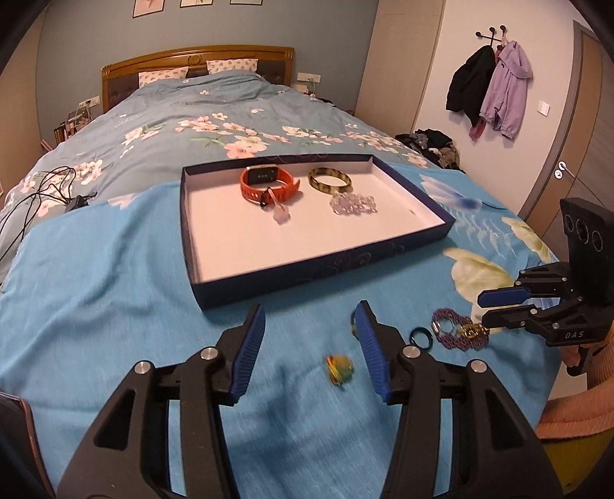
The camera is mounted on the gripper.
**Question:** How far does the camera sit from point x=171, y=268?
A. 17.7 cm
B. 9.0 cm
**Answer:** A.

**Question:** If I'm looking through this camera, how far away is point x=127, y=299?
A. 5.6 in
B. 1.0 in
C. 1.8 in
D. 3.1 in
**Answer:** A.

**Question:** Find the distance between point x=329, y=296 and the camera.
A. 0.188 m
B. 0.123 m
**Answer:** A.

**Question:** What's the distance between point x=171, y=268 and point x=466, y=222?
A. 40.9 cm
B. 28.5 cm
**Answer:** A.

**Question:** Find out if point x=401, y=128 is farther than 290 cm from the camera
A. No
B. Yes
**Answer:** A.

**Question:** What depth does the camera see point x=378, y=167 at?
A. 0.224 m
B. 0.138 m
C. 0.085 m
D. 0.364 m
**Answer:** D.

